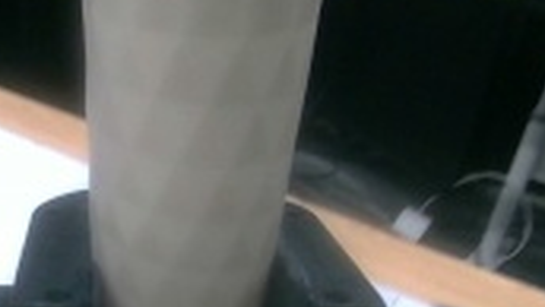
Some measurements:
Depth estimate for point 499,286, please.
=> about 0.51 m
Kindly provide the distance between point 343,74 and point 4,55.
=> about 0.93 m
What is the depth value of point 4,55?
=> about 1.66 m
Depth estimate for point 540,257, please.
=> about 1.83 m
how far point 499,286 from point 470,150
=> about 1.33 m
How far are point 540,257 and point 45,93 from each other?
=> about 1.28 m
